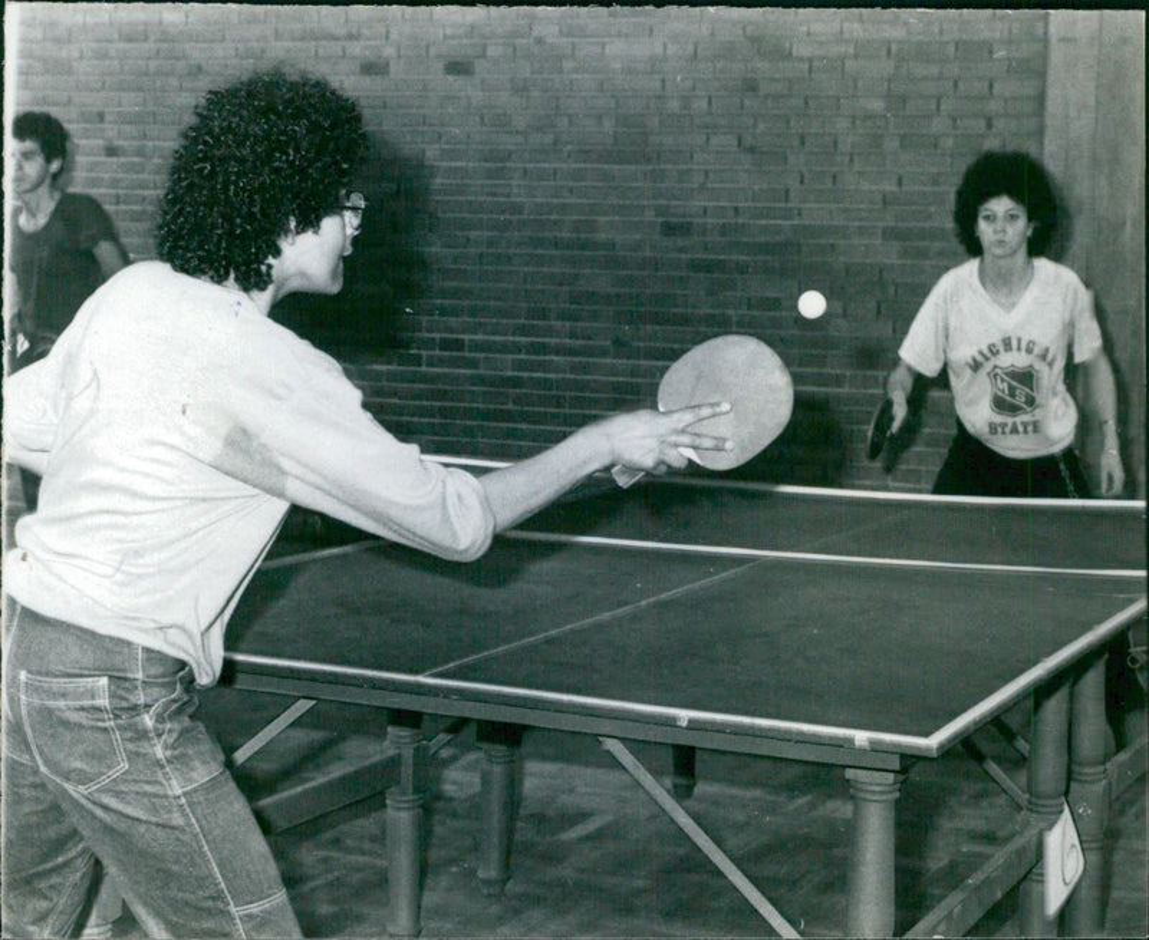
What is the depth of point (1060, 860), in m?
3.172
